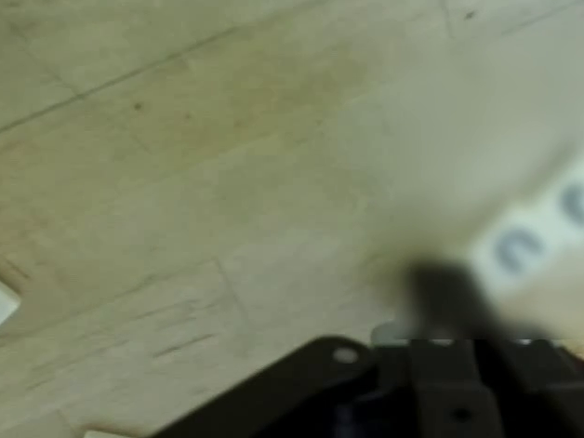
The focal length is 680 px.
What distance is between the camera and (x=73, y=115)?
0.148 m

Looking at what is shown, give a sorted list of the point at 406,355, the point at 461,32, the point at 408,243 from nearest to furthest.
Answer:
the point at 406,355, the point at 461,32, the point at 408,243

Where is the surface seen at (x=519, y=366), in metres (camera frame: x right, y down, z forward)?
(0.039, 0.026, 0.116)

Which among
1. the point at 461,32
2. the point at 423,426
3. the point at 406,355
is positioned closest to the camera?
the point at 423,426

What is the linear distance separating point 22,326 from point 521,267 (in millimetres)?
125

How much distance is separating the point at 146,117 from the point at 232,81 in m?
0.020

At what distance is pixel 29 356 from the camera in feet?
0.562

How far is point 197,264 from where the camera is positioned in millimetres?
165

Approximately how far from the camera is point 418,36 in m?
0.148

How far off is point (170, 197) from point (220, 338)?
0.040 metres

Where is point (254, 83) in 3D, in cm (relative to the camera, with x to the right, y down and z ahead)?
(-0.8, -2.9, 14.9)

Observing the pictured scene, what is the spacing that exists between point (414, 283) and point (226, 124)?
0.063 meters

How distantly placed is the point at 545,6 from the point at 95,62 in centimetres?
9.7

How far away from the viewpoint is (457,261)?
172mm

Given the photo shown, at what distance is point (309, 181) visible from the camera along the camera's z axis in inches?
6.27

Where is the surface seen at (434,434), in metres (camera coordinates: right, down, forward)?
(0.019, 0.029, 0.091)

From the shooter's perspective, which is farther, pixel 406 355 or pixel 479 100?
pixel 479 100

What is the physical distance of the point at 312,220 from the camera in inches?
6.43

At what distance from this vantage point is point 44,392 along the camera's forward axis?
0.176m

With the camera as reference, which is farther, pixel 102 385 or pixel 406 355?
pixel 102 385

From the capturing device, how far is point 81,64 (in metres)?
0.143

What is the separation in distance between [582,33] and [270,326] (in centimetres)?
10.1
